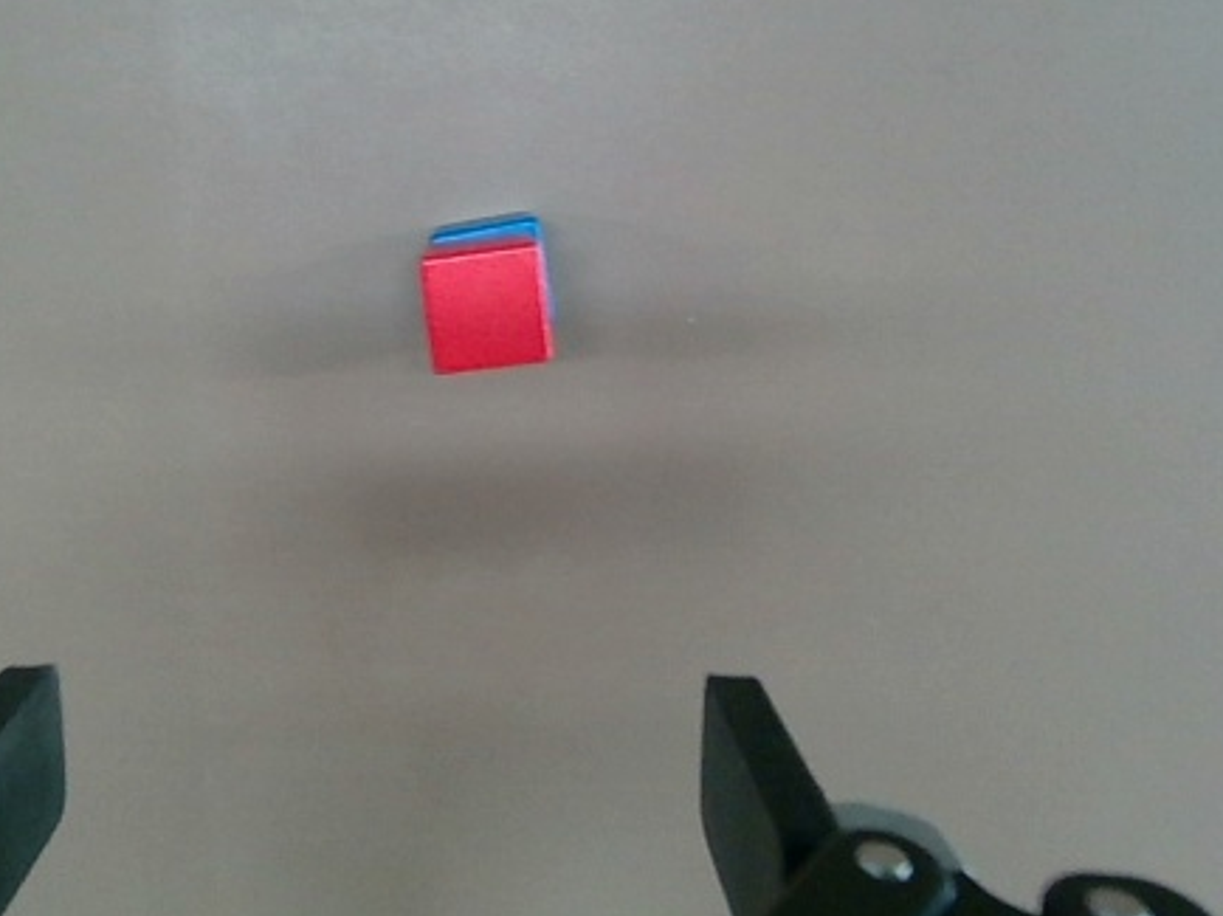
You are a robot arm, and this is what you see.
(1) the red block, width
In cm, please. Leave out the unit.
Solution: 4.9
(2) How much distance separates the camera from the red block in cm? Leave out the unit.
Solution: 44.5
